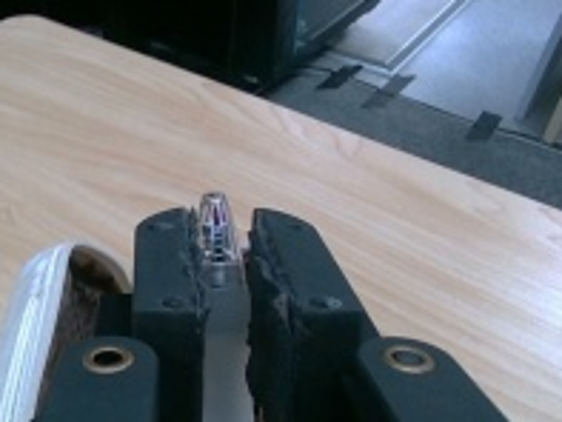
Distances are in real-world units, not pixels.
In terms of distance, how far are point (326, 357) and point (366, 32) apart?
6.273 feet

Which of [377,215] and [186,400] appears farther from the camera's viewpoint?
[377,215]

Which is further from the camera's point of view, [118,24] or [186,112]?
[118,24]

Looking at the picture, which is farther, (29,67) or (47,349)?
(29,67)

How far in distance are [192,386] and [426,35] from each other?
1954mm

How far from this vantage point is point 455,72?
175.9 centimetres

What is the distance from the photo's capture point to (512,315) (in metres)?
0.314

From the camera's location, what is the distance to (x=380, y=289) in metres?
0.319

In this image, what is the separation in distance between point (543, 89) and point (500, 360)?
1481 millimetres

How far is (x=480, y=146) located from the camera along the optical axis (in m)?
1.495

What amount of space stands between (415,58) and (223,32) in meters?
0.607

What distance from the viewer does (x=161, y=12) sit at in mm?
1440

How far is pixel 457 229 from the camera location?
355mm

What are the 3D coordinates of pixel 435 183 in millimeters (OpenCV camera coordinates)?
(87, -16, 383)

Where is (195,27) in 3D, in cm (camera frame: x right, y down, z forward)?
(-20.1, -42.9, 144.3)

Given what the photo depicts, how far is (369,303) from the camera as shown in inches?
12.22

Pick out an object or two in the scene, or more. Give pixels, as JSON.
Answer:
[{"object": "thin pen-like stick", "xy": [215, 223]}]

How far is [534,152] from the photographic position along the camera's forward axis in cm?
149.1
